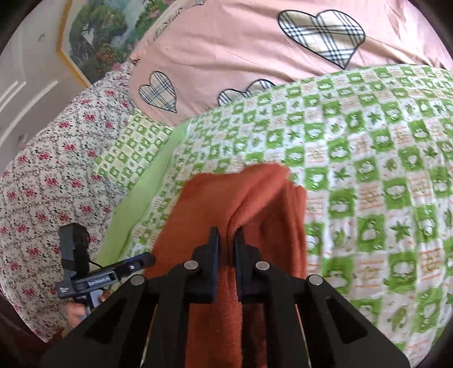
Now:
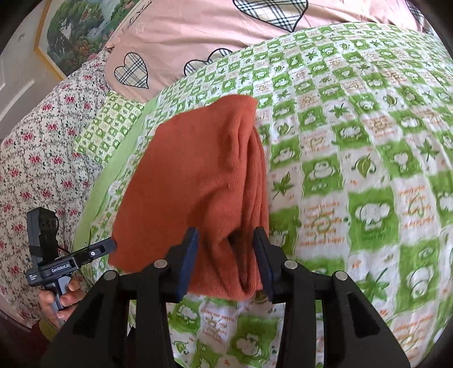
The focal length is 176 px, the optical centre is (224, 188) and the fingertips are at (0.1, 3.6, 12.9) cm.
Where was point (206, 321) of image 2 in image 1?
out of view
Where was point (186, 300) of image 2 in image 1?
out of view
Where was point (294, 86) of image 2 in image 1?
[354, 164]
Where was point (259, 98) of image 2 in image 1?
[312, 171]
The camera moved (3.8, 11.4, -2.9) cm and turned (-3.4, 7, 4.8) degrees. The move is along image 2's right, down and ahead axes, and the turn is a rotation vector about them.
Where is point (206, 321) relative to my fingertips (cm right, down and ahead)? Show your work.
Same point in image 1: out of view, so can't triangulate
Estimated depth ~ 12.9 cm
Right of the camera ~ -1.7 cm
Down from the camera ~ 12.4 cm
From the fingertips = (right, down, depth) - fingertips = (-1.7, 12.4, 12.9) - (0.1, 3.6, 12.9) = (-1.8, 8.8, 0.0) cm
Between the fingers? no
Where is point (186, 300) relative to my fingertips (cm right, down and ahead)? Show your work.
Same point in image 1: out of view, so can't triangulate
Estimated depth ~ 15.0 cm
Right of the camera ~ -3.9 cm
Down from the camera ~ 11.4 cm
From the fingertips = (right, down, depth) - fingertips = (-3.9, 11.4, 15.0) - (0.1, 3.6, 12.9) = (-4.0, 7.8, 2.1) cm
Between the fingers? no
